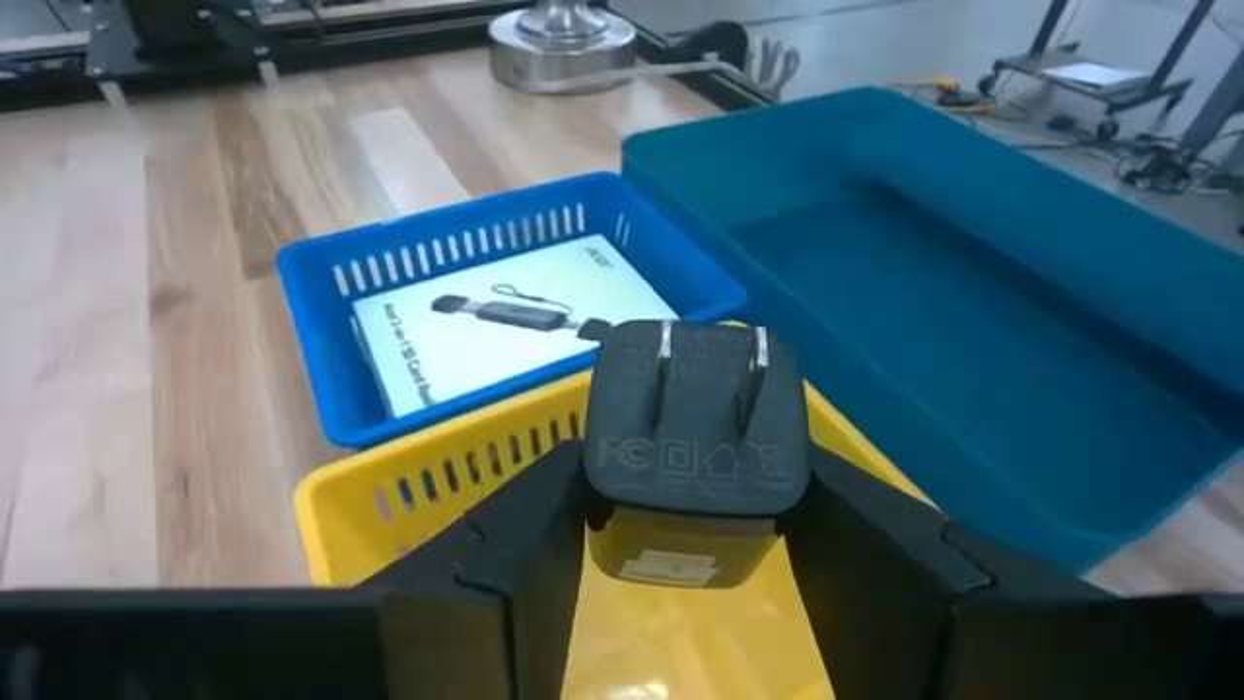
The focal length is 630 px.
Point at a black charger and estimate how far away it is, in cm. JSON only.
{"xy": [696, 409], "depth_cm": 9.3}
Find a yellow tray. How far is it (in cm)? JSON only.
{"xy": [671, 642], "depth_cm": 20.0}
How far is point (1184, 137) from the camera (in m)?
2.492
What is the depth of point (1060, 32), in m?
3.054
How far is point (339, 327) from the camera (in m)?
0.244
